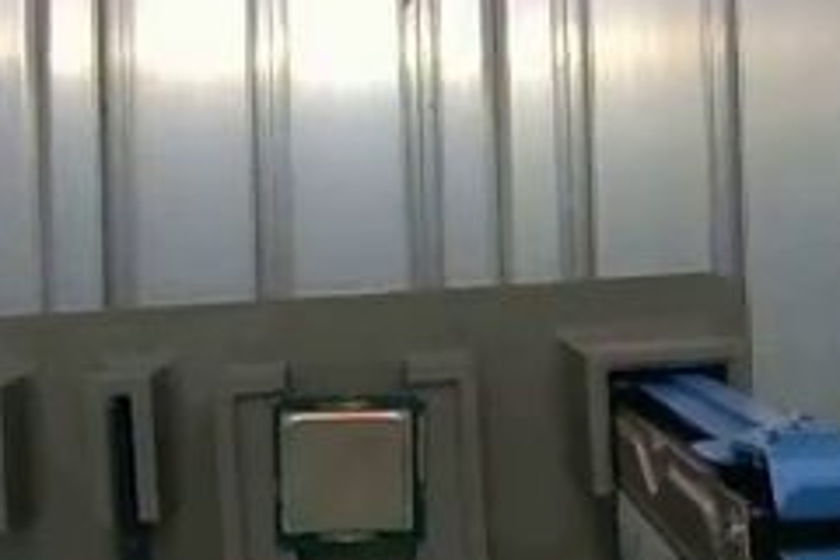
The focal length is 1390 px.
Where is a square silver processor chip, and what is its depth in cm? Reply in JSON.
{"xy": [348, 477], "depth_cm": 34.1}
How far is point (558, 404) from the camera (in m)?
0.355
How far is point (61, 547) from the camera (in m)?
0.351
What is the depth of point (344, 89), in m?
0.365
